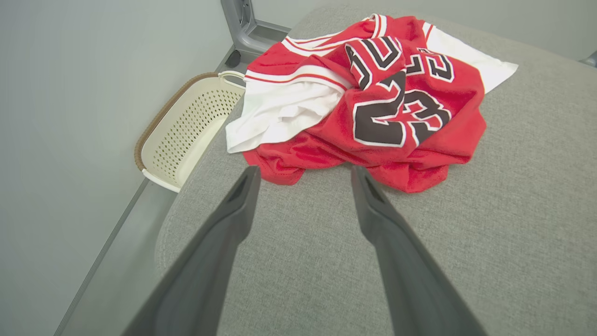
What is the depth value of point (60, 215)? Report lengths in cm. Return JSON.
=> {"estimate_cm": 36.9}
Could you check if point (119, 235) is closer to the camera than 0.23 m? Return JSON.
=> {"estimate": false}
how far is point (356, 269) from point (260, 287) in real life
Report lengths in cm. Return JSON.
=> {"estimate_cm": 8.3}
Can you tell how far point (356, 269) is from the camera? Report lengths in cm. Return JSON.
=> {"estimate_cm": 19.1}
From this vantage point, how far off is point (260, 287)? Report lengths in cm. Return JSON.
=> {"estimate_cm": 19.4}
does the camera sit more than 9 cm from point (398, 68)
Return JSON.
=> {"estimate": true}
